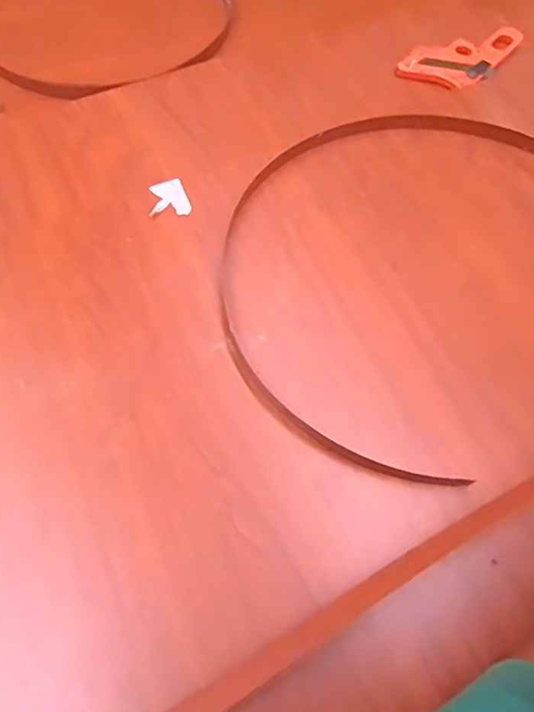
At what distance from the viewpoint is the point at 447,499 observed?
49.0cm

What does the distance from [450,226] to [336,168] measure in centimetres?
14.0

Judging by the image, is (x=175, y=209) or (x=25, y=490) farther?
(x=175, y=209)

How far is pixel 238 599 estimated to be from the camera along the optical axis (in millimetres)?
453

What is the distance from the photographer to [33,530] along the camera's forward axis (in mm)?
466

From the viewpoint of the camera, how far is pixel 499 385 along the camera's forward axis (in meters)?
0.538

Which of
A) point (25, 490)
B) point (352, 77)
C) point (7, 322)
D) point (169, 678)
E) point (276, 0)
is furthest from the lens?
point (276, 0)

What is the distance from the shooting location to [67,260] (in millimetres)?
577

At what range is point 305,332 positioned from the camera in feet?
1.827

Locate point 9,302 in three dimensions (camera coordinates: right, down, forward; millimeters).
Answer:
(-251, -53, 551)

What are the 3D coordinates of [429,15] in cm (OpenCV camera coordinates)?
(24.1, -50.8, 85.3)

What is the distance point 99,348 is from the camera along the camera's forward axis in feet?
1.741

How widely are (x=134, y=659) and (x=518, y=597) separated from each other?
0.295m

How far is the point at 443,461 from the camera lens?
1.656 feet

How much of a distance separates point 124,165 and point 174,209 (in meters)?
0.109

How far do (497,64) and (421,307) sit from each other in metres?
0.416

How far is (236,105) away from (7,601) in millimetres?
610

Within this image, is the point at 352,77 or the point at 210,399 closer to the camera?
the point at 210,399

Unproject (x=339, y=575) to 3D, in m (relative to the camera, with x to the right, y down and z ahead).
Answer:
(0.055, 0.170, 0.457)

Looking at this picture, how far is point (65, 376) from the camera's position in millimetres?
518

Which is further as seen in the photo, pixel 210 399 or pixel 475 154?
pixel 475 154

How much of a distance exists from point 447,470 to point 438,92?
0.486m

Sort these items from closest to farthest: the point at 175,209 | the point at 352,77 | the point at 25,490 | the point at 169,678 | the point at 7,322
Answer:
the point at 169,678, the point at 25,490, the point at 7,322, the point at 175,209, the point at 352,77
